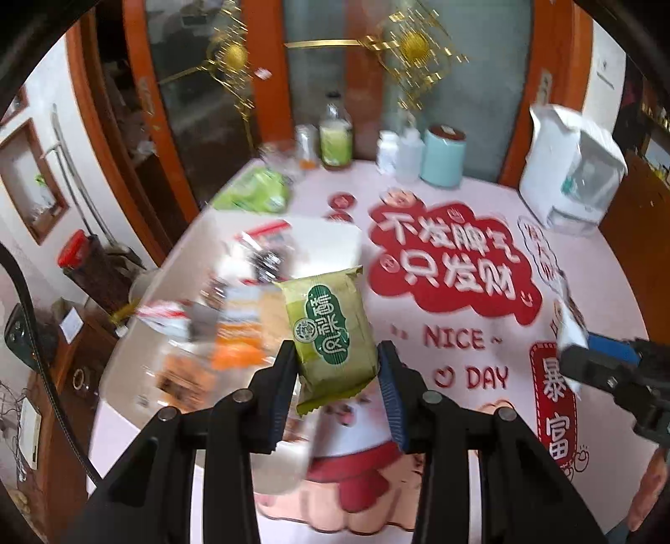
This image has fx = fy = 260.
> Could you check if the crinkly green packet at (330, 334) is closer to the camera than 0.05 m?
Nope.
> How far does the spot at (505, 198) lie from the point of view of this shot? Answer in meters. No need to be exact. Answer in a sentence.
The z-distance from the camera to the spot at (505, 198) is 0.53 m.
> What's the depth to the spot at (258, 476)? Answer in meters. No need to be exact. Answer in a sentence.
The range from the camera to the spot at (258, 476) is 0.20 m.
